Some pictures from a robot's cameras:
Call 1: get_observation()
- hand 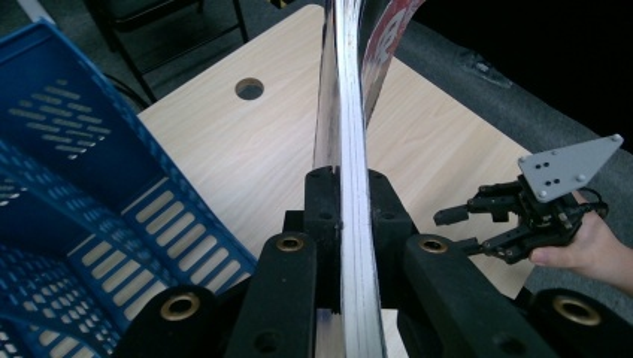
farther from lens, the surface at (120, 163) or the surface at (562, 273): the surface at (562, 273)
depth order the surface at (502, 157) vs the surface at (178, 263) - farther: the surface at (502, 157)
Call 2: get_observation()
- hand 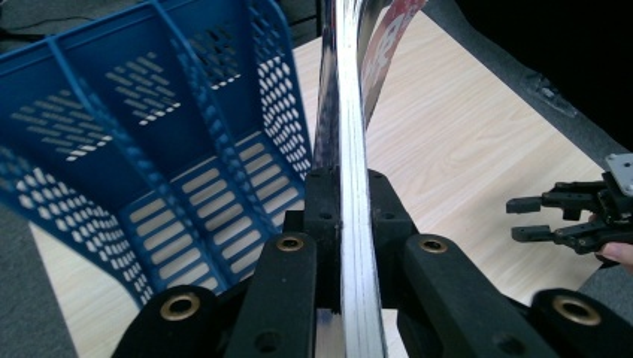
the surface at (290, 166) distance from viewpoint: 503 mm
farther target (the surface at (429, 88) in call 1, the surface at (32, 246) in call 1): the surface at (429, 88) in call 1
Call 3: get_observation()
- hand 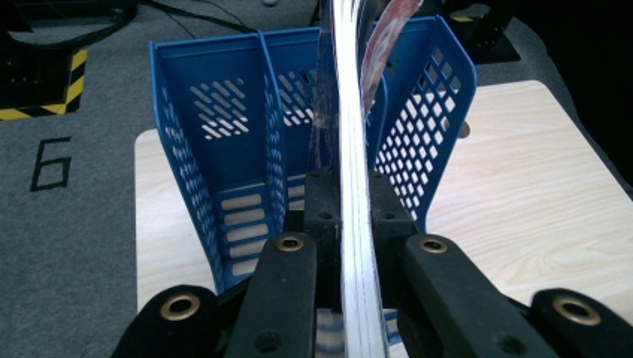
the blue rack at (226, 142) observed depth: 384 mm
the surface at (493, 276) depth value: 472 mm
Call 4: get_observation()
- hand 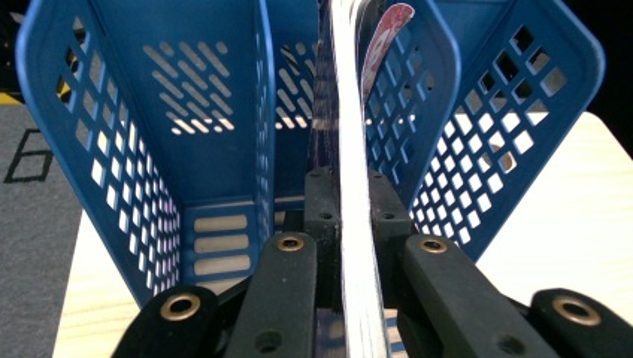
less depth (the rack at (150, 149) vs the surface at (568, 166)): the rack at (150, 149)
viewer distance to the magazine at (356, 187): 83 mm
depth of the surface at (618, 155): 529 mm
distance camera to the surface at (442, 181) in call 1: 508 mm
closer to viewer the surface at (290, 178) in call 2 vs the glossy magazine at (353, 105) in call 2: the glossy magazine at (353, 105) in call 2
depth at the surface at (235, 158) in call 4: 312 mm
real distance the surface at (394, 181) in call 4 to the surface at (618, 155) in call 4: 549 mm
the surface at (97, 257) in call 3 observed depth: 1014 mm
